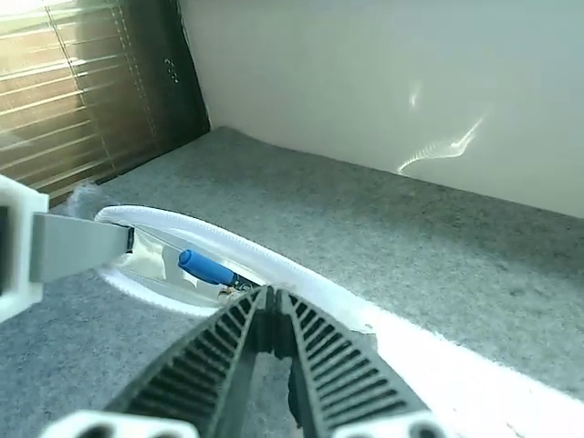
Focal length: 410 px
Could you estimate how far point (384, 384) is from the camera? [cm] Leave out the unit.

8.7

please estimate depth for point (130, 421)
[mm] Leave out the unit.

71

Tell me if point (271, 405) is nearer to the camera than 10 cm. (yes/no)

no

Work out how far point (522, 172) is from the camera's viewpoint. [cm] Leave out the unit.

44.9

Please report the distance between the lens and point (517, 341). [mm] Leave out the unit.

322

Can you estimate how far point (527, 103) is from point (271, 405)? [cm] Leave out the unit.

36.8

